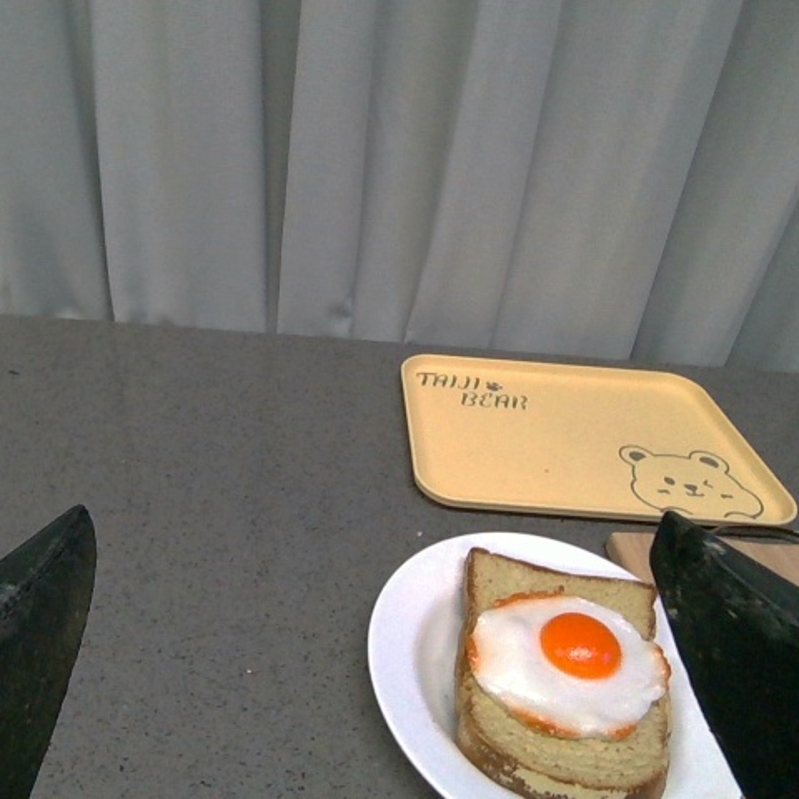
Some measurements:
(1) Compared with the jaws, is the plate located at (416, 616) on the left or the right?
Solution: Right.
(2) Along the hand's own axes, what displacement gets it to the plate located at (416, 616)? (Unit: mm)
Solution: Right by 56 millimeters, then down by 241 millimeters, then forward by 205 millimeters.
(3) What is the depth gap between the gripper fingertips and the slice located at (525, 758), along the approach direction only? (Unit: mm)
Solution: 105 millimeters.
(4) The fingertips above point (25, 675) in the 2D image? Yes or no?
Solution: Yes.
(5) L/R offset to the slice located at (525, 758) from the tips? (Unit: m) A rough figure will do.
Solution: Right by 0.09 meters.
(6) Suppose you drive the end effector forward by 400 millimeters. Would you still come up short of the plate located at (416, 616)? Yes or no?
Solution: No.
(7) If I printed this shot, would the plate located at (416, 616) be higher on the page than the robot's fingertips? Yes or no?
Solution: No.
